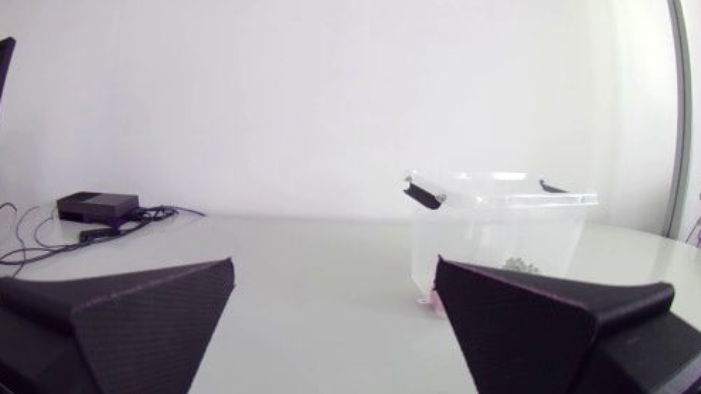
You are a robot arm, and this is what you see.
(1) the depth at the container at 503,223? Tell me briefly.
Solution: The depth is 36.0 cm.
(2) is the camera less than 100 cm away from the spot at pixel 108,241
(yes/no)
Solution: Yes.
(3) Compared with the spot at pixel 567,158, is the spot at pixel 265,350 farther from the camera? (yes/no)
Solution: No.
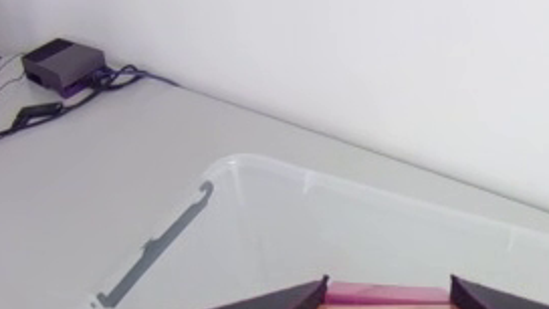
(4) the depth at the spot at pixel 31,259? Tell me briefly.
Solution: The depth is 52.1 cm.
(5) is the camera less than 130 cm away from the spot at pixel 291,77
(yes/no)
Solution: Yes.
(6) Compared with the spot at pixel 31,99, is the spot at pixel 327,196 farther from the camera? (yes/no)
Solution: No.
